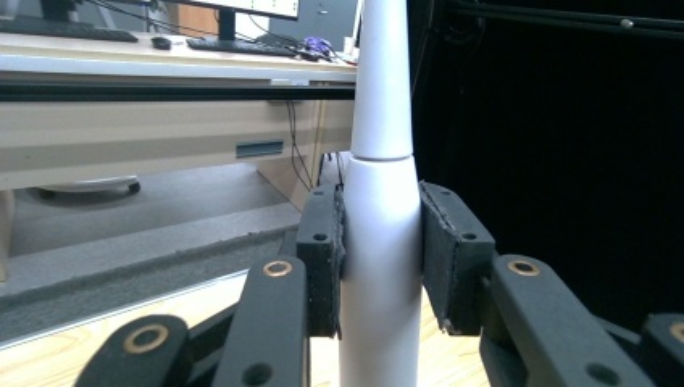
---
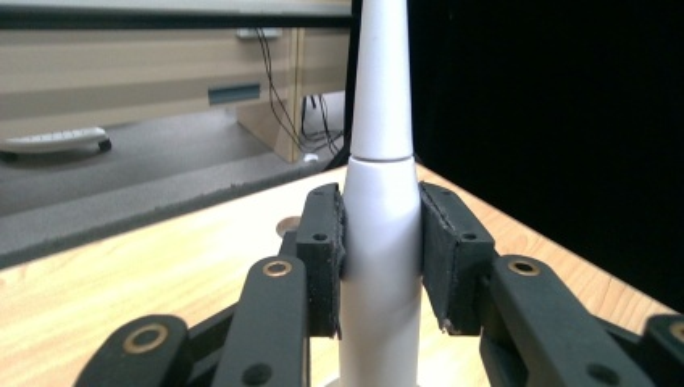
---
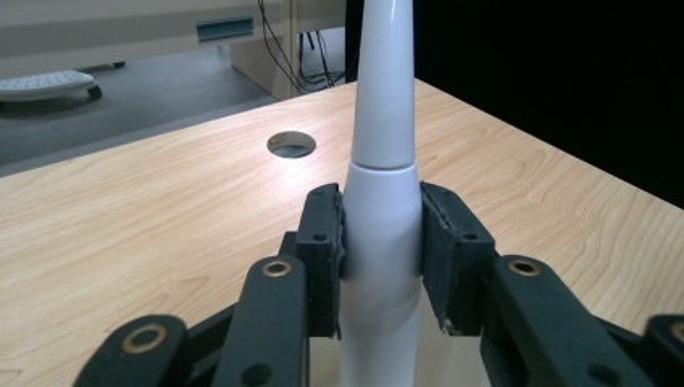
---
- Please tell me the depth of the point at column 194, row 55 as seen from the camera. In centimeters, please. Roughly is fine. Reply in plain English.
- Approximately 193 cm.
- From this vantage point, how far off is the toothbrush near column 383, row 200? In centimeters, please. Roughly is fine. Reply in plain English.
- The depth is 9 cm.
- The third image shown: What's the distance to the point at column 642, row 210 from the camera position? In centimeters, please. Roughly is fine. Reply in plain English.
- Estimated at 32 cm.
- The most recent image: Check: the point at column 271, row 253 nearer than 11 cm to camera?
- No.
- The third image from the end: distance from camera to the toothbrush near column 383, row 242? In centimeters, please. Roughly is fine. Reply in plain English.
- Approximately 9 cm.
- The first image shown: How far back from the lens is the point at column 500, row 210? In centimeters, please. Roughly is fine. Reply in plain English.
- Maybe 81 cm.
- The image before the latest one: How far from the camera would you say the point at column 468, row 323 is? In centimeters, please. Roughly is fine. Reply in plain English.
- Somewhere near 8 cm.
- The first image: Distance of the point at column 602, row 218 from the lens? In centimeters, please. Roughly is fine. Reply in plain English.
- The depth is 65 cm.
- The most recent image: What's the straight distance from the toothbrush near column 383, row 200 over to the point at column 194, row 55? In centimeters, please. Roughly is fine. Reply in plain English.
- Straight line: 216 cm.
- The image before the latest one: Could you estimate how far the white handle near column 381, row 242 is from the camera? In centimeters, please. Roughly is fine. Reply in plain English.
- 9 cm.
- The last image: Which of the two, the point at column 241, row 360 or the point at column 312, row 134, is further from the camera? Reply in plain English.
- The point at column 312, row 134 sits farther back.
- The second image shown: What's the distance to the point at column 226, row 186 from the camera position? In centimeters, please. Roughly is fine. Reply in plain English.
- I'd say 145 cm.
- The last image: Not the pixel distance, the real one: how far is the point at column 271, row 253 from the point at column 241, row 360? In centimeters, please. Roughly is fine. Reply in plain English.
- I'd say 21 cm.
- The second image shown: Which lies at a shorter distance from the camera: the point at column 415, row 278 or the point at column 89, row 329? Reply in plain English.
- The closer one is the point at column 415, row 278.
